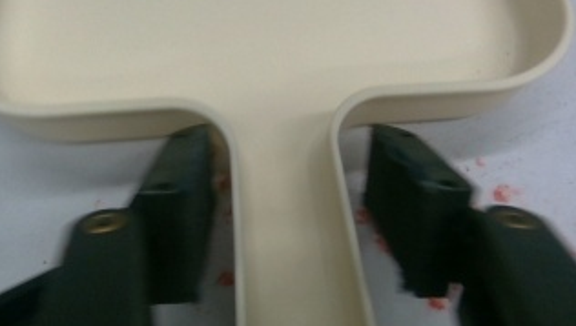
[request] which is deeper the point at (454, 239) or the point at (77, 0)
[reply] the point at (77, 0)
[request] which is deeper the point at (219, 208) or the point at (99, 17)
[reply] the point at (99, 17)
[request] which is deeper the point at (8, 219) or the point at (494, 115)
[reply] the point at (494, 115)
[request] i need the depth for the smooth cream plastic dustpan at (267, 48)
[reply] approx. 115 millimeters
